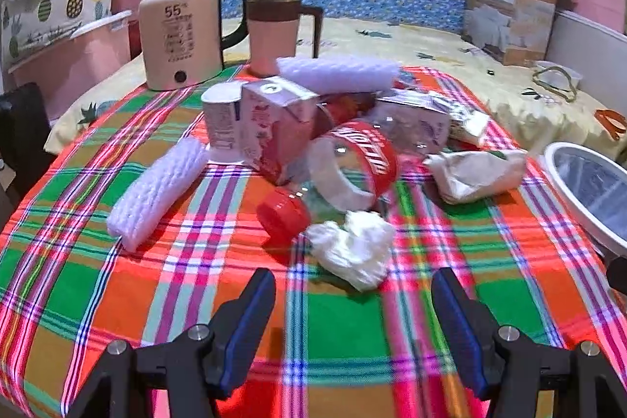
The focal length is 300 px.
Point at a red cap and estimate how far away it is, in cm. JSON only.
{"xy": [284, 213], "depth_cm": 16.1}
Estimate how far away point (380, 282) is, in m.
0.164
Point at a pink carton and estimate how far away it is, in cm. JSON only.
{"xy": [279, 130], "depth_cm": 20.4}
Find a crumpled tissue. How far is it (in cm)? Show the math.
Position in the image: (352, 247)
Opposite edges: (323, 223), (388, 265)
Apparent span = sqrt((388 - 323)**2 + (265 - 223)**2) = 77 px
Real span ~ 4.3 cm
Distance from the camera = focal length * real span / apparent span = 300 * 4.3 / 77 = 16.8 cm
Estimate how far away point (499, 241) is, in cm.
21.0
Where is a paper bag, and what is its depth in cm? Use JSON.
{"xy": [479, 174], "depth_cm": 22.0}
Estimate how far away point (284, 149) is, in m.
0.216
